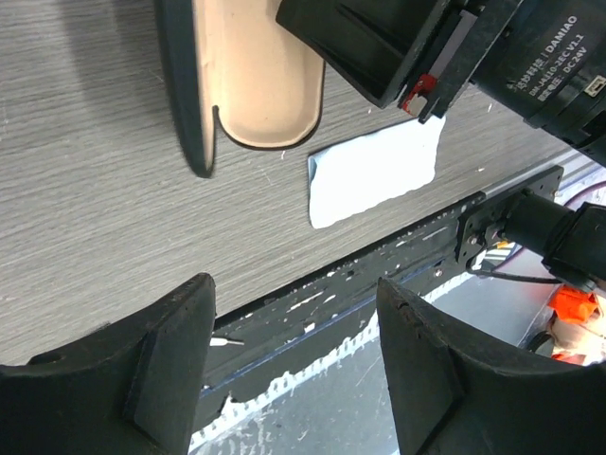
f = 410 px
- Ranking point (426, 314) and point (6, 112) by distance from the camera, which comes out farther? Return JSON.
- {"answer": "point (6, 112)"}
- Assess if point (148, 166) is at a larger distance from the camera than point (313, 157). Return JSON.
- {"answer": false}
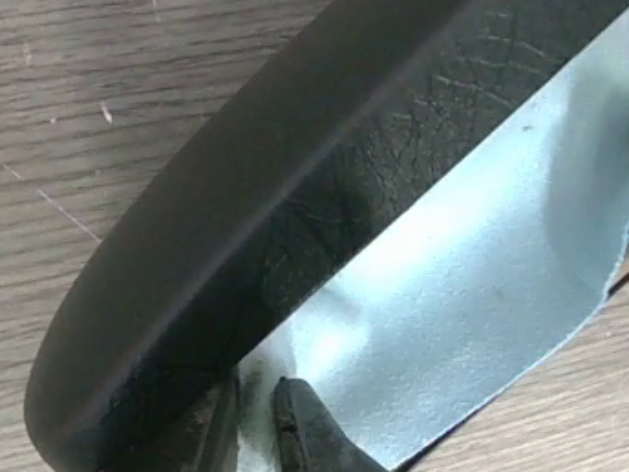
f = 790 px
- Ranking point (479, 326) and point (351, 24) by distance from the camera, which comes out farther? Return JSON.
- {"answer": "point (479, 326)"}
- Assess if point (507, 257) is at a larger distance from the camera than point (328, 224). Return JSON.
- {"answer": true}
